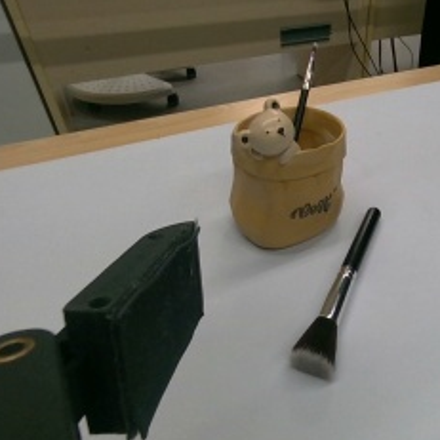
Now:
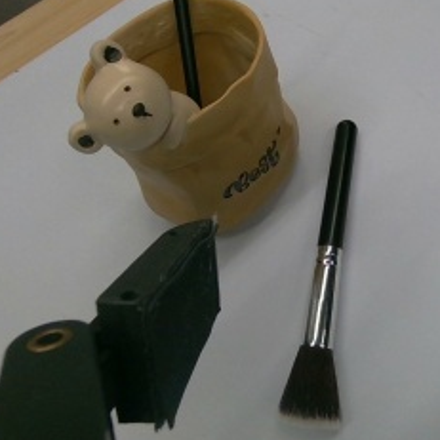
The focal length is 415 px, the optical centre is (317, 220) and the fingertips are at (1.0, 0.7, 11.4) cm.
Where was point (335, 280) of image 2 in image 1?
[349, 286]
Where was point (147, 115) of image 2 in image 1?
[283, 135]
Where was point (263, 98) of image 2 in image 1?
[335, 161]
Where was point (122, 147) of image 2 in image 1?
[261, 149]
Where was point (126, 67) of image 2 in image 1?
[279, 113]
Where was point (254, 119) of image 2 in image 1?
[327, 170]
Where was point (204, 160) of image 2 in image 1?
[292, 182]
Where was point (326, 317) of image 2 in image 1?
[339, 304]
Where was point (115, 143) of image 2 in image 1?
[259, 145]
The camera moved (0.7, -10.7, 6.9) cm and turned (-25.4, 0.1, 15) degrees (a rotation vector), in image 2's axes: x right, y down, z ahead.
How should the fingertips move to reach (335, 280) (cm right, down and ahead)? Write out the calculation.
Match in image 1: (349, 286)
Lens distortion: small
Corrected for the turn = (349, 286) rotated by (25.4, -0.1, -15) degrees = (341, 89)
Disparity in y = 89 - 280 = -191 px
Pixels from centre = 89 - 220 = -131 px
Depth = (focal length * move down - pixels from centre * move ahead) / disparity = (415 * (-10.7) - (-131) * 6.9) / (-191) = (-4440.5 - (-903.9)) / (-191) = -3536.6 / (-191) = 18.5 cm
Right of the camera = (x - centre x) * depth / focal length = (335 - 317) * 18.5 / 415 = 0.8 cm
Down from the camera = (y - centre y) * depth / focal length = (280 - 220) * 18.5 / 415 = 2.7 cm
Offset = (right, down, depth) - fingertips = (0.8, 2.7, 18.5) - (1.0, 0.7, 11.4) = (-0.2, 2.0, 7.1) cm
If I closed now, would that point be between the fingertips? no
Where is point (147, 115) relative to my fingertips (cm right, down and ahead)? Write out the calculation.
Match in image 1: (283, 135)
Lens distortion: small
Corrected for the turn = (283, 135) rotated by (25.4, -0.1, -15) degrees = (222, -74)
Disparity in y = -74 - 115 = -189 px
Pixels from centre = -74 - 220 = -294 px
Depth = (focal length * move down - pixels from centre * move ahead) / disparity = (415 * (-10.7) - (-294) * 6.9) / (-189) = (-4440.5 - (-2028.6)) / (-189) = -2411.9 / (-189) = 12.8 cm
Right of the camera = (x - centre x) * depth / focal length = (147 - 317) * 12.8 / 415 = -5.2 cm
Down from the camera = (y - centre y) * depth / focal length = (115 - 220) * 12.8 / 415 = -3.2 cm
Offset = (right, down, depth) - fingertips = (-5.2, -3.2, 12.8) - (1.0, 0.7, 11.4) = (-6.2, -3.9, 1.4) cm
If I closed now, would that point be between the fingertips? no
